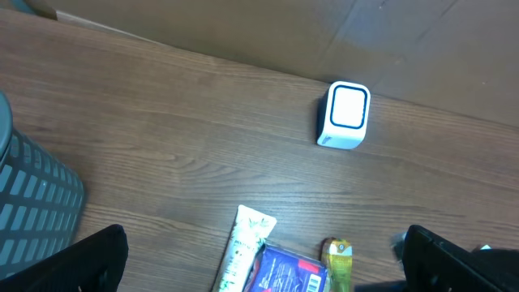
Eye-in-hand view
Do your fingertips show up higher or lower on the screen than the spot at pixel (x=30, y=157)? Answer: lower
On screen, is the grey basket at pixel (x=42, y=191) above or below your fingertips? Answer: above
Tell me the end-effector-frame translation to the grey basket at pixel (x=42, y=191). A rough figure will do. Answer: 28 cm left, then 13 cm down, then 20 cm forward
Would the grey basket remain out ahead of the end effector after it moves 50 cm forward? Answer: no
